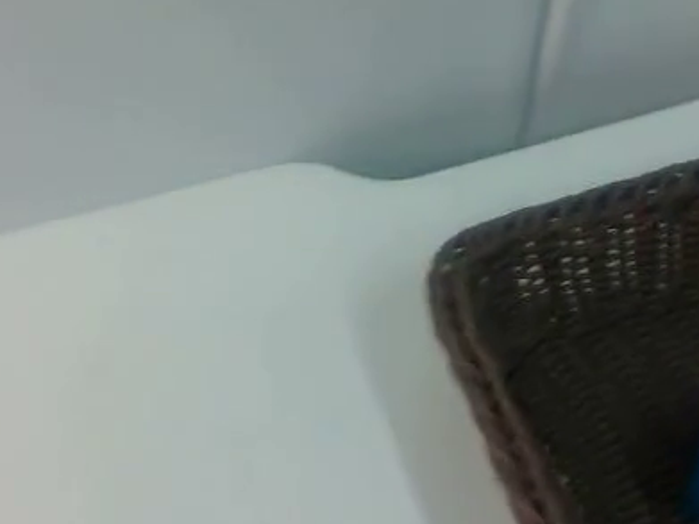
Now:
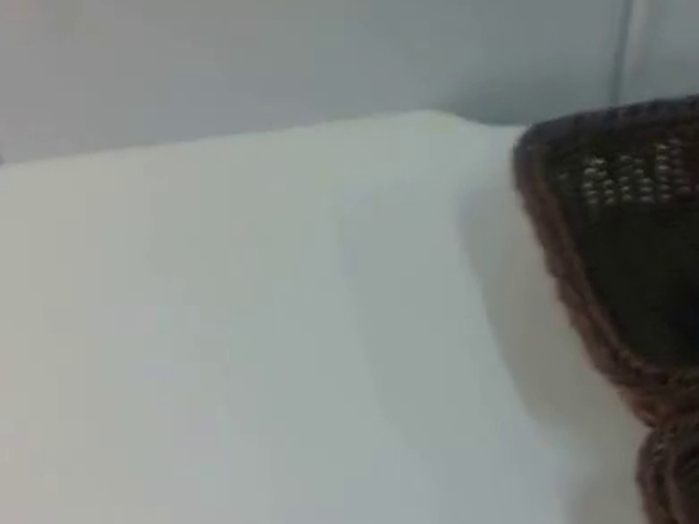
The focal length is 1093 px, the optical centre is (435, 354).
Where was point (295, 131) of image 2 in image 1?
[127, 209]
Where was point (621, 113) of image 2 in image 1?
[563, 210]
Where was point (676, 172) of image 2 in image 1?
[629, 265]
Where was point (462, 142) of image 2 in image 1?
[347, 209]
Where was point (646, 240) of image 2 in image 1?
[597, 355]
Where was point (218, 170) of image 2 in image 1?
[28, 283]
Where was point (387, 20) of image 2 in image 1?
[235, 72]
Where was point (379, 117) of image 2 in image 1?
[236, 177]
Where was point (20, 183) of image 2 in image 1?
out of view
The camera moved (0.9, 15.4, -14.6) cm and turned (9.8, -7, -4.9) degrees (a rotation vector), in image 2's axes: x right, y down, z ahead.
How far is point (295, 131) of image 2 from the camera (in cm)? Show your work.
In image 1: (127, 209)
Lens distortion: small
With the camera's turn undone = (127, 209) rotated by (-9.8, 7, 4.9) degrees = (274, 379)
Parallax in y = 379 - 131 = 248 px
Pixels from centre = 379 - 354 = 25 px
Depth = (focal length * move down - pixels from centre * move ahead) / parallax = (1093 * 15.4 - 25 * (-14.6)) / 248 = (16832.2 - (-365)) / 248 = 17197.2 / 248 = 69.3 cm
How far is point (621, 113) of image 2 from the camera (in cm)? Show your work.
In image 1: (563, 210)
Lens distortion: small
With the camera's turn undone = (563, 210) rotated by (-9.8, 7, 4.9) degrees = (704, 414)
Parallax in y = 414 - 113 = 301 px
Pixels from centre = 414 - 354 = 60 px
Depth = (focal length * move down - pixels from centre * move ahead) / parallax = (1093 * 15.4 - 60 * (-14.6)) / 301 = (16832.2 - (-876)) / 301 = 17708.2 / 301 = 58.8 cm
